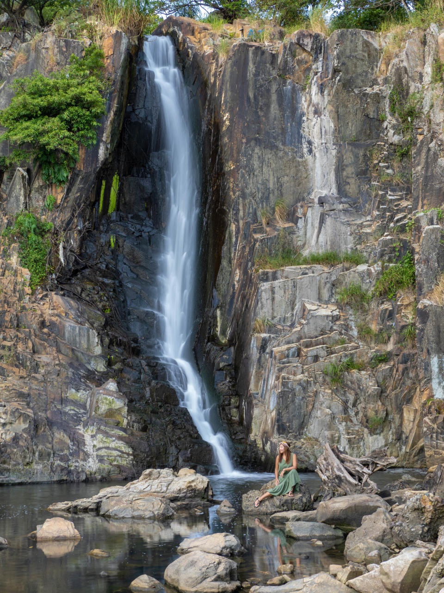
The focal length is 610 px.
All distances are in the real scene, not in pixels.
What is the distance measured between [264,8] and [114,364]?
1841 cm

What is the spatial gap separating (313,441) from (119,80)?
15.5 metres

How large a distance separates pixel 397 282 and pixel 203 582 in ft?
44.1

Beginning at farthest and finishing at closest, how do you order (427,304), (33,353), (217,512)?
1. (33,353)
2. (427,304)
3. (217,512)

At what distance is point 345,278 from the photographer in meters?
19.6

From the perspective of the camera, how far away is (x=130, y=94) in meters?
26.6

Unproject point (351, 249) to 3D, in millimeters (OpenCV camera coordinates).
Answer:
(4450, -1610, 20781)

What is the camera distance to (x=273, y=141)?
2298 centimetres

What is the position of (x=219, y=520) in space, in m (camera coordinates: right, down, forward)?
(-0.04, 4.16, 11.29)

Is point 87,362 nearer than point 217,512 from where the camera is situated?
No

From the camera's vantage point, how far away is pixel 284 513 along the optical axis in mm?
11477

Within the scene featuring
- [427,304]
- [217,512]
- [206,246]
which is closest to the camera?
[217,512]

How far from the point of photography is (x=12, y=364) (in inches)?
720

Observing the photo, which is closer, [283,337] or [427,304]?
[427,304]

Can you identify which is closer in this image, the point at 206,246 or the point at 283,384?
the point at 283,384

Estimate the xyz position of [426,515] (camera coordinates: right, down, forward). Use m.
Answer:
(2.97, 3.18, 8.80)

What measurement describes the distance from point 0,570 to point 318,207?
16.6 meters

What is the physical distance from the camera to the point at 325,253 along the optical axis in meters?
20.8

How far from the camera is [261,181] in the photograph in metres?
22.5

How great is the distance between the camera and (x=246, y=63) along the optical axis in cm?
2333

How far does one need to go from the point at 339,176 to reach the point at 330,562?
53.5 ft

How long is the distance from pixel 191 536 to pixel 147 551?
1069 mm

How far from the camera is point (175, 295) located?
24.2m
